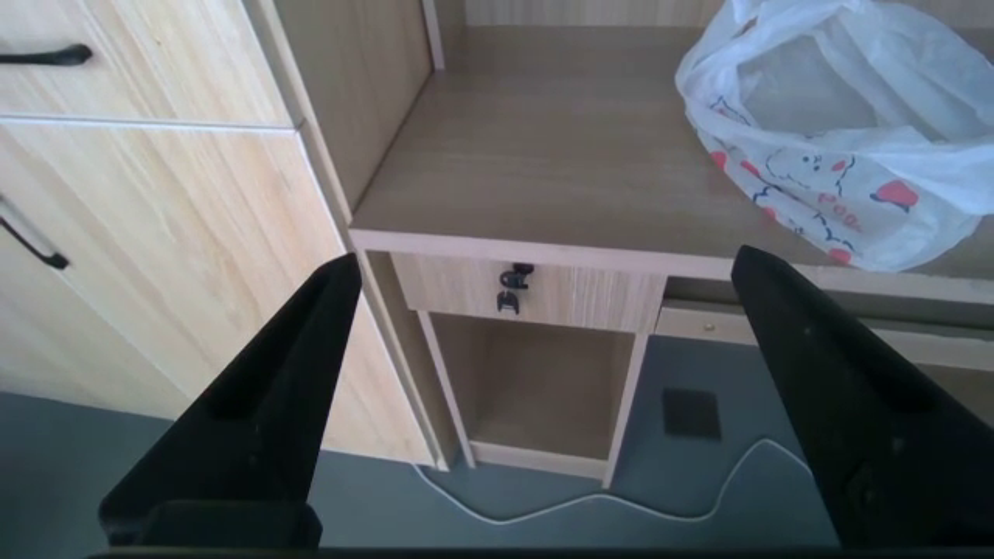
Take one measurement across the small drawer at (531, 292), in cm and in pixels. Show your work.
Real size ≈ 28.3 cm
Edge pixels: (400, 279), (658, 305)
Apparent size = √((658 - 400)² + (305 - 279)²) = 259 px
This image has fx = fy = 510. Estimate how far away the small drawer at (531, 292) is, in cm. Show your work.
Depth = focal length × real size / apparent size = 510 × 28.3 / 259 = 55.7 cm
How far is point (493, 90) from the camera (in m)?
0.652
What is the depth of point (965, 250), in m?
0.445
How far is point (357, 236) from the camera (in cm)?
51.5
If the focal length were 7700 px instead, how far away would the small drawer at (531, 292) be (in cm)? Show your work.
Depth = focal length × real size / apparent size = 7700 × 28.3 / 259 = 841.4 cm
